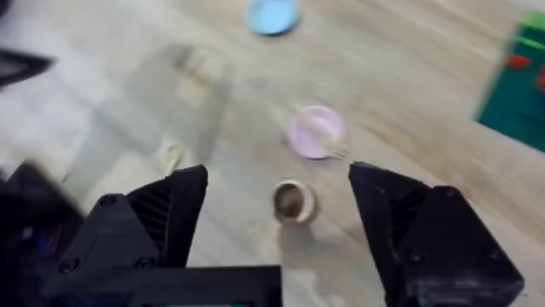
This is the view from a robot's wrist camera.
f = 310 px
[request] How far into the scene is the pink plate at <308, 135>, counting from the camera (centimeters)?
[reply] 46.2 centimetres.
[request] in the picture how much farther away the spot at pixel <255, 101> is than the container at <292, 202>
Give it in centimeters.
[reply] 9.2 centimetres.
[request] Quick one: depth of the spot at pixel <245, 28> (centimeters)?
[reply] 52.6 centimetres.
